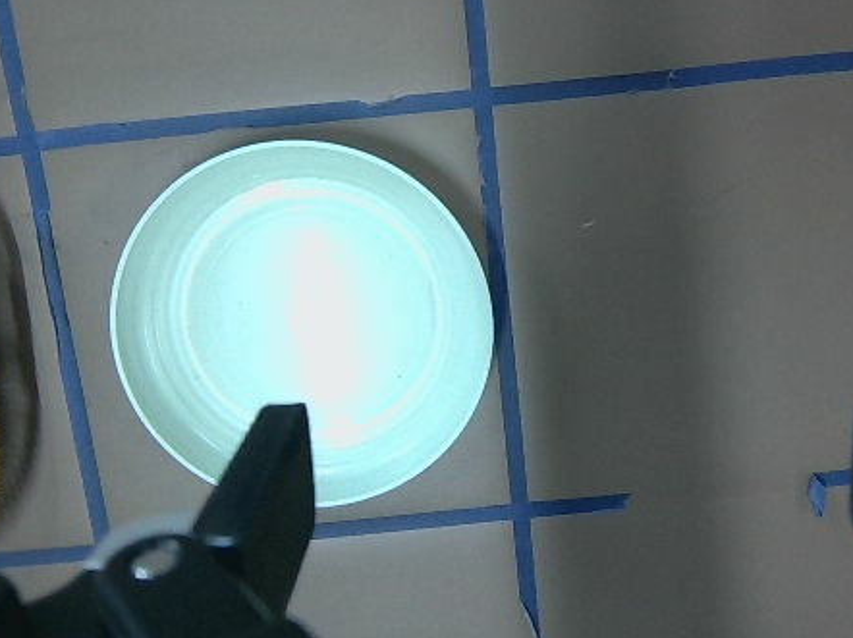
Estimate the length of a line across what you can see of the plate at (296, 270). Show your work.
True span ~ 19.7 cm
Opposite edges: (117, 277), (490, 362)
Span in pixels = sqrt((490 - 117)**2 + (362 - 277)**2) = 383 px
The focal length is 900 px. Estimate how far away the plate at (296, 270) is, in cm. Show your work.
Depth = focal length * true span / span in pixels = 900 * 19.7 / 383 = 46.3 cm
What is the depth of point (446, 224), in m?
0.46
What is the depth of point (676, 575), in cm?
52.4
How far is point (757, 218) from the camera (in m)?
0.49
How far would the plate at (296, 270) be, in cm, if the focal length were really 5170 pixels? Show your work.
Depth = focal length * true span / span in pixels = 5170 * 19.7 / 383 = 265.9 cm
